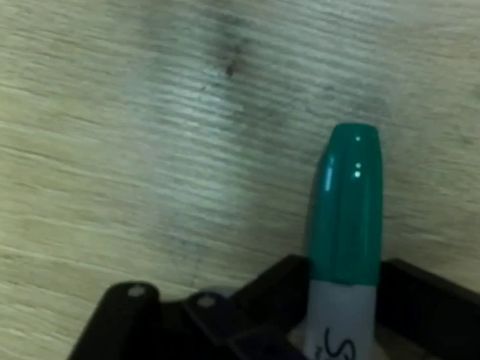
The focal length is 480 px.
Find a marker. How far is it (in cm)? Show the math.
Location: (347, 189)
Opposite edges: (306, 249), (380, 251)
Span in the image = √((380 - 306)² + (251 - 249)²) = 74 px
Actual span ≈ 2.3 cm
Depth = focal length × actual span / span in the image = 480 × 2.3 / 74 = 14.9 cm
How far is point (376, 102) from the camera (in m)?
0.17
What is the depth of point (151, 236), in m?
0.17
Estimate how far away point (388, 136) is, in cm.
16.8
